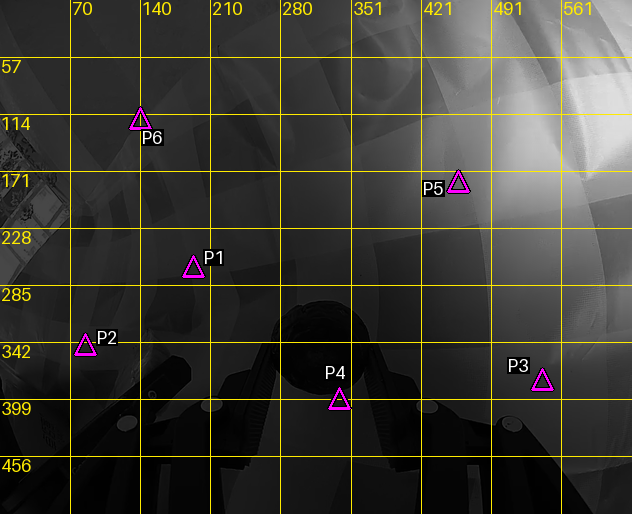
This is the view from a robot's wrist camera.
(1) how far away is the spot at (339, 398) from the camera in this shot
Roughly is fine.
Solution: 13cm
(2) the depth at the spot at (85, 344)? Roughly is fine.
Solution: 25cm
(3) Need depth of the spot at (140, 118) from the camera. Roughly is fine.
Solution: 66cm
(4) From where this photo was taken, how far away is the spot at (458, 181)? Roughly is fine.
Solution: 12cm
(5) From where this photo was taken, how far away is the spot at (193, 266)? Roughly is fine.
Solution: 24cm
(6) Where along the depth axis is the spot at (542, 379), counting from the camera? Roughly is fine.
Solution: 8cm
